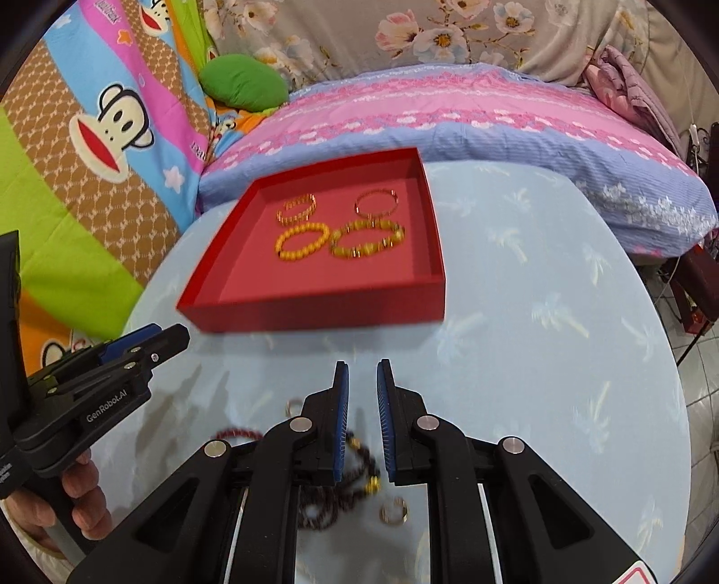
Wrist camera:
The spot at pixel (x=580, y=380) appears at a camera distance of 152 mm.
The distance from the camera to the spot at pixel (x=129, y=390) is 91 mm.
The distance from the camera to the spot at pixel (x=404, y=286) minus the distance to the spot at pixel (x=382, y=369) comes out to 65 mm.
Looking through the camera, the spot at pixel (x=255, y=111) is about 728 mm away.
The estimated depth of the spot at pixel (x=175, y=262) from the camera is 382 mm.
The depth of the spot at pixel (x=321, y=422) is 82 mm.
As the crow flies, the spot at pixel (x=404, y=286) to the spot at pixel (x=129, y=390) is 169 mm.
